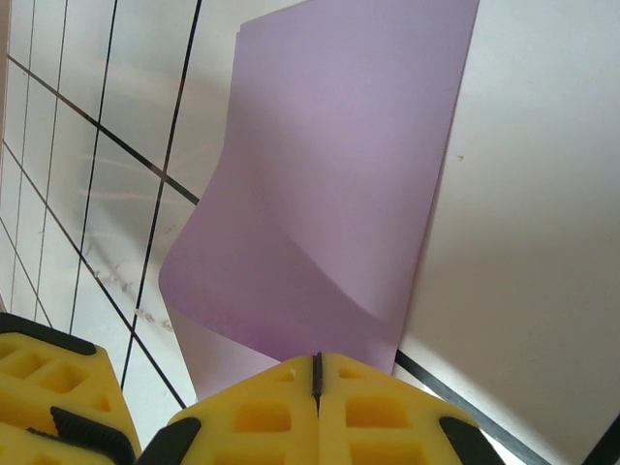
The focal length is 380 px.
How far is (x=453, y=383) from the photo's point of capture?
10.0 centimetres

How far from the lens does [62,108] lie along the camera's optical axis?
1.027ft

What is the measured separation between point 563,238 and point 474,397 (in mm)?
45

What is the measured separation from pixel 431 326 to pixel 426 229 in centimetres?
2.7

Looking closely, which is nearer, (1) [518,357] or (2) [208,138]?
(1) [518,357]

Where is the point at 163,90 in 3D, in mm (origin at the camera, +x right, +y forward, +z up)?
(-77, 199, 76)

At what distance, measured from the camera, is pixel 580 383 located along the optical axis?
3.22 inches

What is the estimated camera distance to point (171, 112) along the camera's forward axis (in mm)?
193

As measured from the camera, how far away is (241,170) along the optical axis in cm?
15.7

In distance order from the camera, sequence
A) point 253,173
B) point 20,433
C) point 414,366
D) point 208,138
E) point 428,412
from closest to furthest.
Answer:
point 428,412 → point 20,433 → point 414,366 → point 253,173 → point 208,138

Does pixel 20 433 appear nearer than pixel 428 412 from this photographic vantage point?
No

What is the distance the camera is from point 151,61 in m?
0.207

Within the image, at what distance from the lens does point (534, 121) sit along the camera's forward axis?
0.282ft

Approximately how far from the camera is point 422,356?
106 millimetres

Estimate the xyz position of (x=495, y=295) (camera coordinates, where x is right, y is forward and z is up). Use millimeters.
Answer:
(45, 93, -14)

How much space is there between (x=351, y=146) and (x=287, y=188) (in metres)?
0.031

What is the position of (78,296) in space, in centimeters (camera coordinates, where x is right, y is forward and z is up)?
(-18.2, 29.9, -4.7)

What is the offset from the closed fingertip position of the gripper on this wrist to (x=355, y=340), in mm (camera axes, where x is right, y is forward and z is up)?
(12, 29, 1)

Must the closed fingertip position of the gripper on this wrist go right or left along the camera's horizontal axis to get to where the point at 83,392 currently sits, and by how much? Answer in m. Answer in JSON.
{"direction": "left", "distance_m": 0.062}

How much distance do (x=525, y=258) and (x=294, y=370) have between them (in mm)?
59

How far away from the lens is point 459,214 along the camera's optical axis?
9.8 cm

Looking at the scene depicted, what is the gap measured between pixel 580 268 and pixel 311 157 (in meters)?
0.084

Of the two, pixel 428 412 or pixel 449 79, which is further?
pixel 449 79

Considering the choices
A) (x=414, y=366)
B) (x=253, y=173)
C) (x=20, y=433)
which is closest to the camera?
(x=20, y=433)

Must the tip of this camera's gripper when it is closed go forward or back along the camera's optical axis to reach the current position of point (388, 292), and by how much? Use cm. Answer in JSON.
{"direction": "forward", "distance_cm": 2.0}

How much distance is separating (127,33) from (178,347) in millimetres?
185

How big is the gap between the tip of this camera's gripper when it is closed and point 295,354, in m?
0.048
